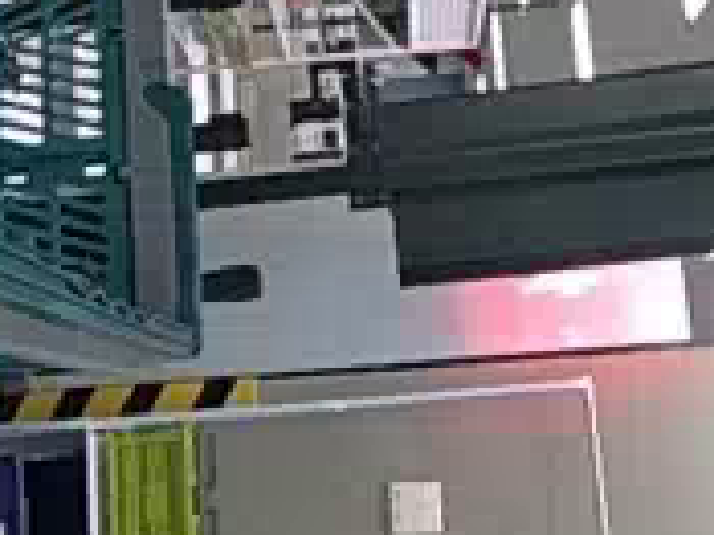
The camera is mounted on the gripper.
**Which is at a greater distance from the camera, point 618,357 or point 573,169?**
Point 618,357

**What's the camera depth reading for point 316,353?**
2.27 m

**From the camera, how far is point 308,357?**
2.27 m

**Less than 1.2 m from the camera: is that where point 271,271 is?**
No

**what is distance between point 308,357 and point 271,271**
0.25 m

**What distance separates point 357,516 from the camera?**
2.16 m

